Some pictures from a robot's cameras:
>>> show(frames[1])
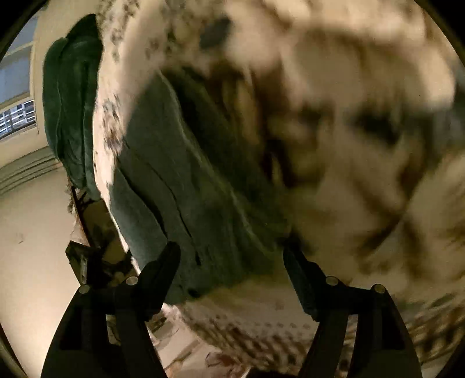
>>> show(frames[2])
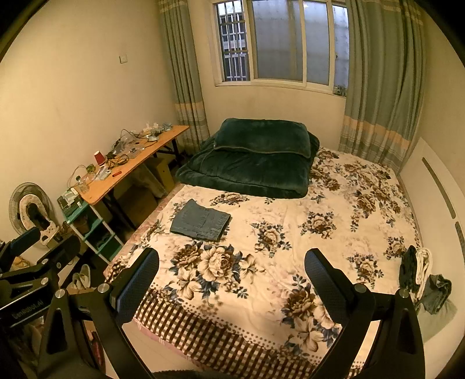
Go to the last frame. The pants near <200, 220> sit 101.7 cm from the camera.
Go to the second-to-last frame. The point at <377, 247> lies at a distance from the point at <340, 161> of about 7.5 cm.
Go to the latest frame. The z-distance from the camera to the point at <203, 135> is 228.9 cm.
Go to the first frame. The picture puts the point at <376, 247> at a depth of 10.3 cm.
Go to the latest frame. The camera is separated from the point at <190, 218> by 103.6 cm.
